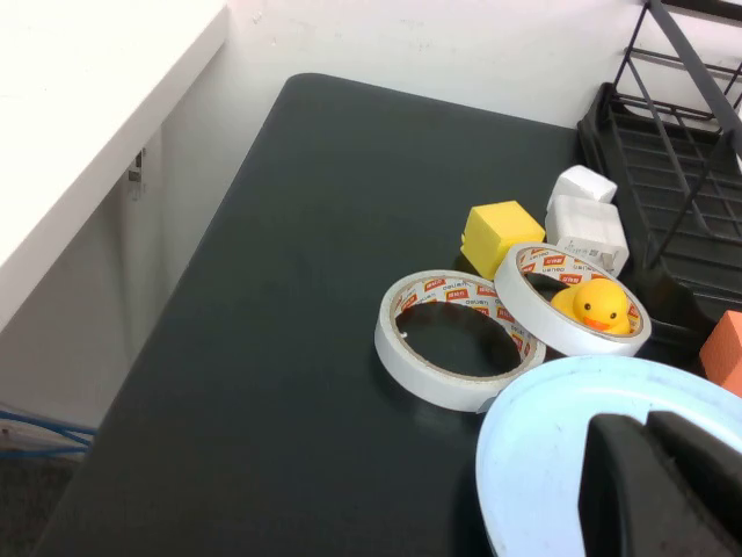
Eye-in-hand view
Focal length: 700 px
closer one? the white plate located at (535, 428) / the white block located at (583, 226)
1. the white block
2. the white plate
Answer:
2. the white plate
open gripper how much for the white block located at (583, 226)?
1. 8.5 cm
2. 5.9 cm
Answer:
2. 5.9 cm
